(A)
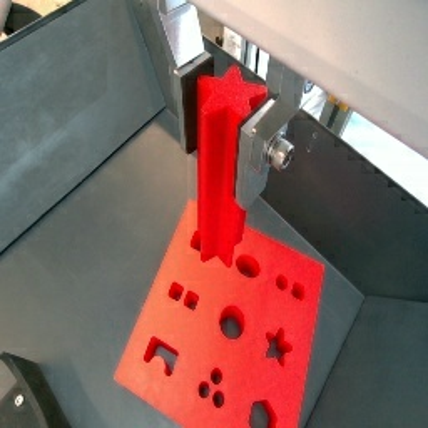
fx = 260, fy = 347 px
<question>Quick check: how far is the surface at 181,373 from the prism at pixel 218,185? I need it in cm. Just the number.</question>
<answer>25.5</answer>
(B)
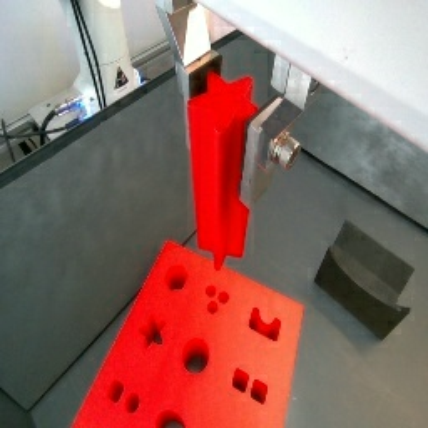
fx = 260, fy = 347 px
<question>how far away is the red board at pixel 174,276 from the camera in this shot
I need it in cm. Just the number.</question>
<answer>42.5</answer>
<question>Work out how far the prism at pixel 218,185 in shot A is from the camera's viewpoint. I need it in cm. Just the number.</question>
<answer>15.1</answer>
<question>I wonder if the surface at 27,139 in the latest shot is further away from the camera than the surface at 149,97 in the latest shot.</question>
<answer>Yep</answer>
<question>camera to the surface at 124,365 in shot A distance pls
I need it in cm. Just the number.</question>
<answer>34.1</answer>
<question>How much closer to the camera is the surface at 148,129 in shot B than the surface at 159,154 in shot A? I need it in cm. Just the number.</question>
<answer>8.2</answer>
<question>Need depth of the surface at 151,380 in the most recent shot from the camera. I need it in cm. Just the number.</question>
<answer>33.2</answer>
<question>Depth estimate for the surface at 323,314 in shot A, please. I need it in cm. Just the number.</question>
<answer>41.8</answer>
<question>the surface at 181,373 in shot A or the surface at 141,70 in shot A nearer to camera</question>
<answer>surface at 181,373 in shot A</answer>
